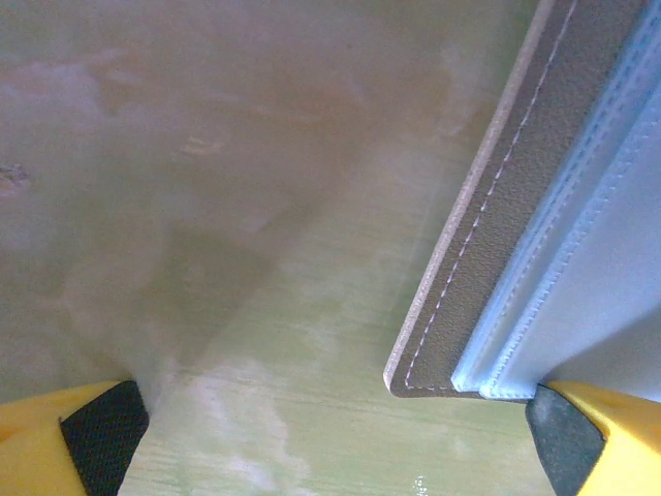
What distance is there between the surface at [314, 313] and the surface at [292, 117] (cm)? Number only. 4
Which is further into the scene, the surface at [336, 446] or the surface at [600, 151]? surface at [336, 446]
Tell me the distance from the viewpoint to the surface at [621, 186]. (Unit: cm) Number only. 7
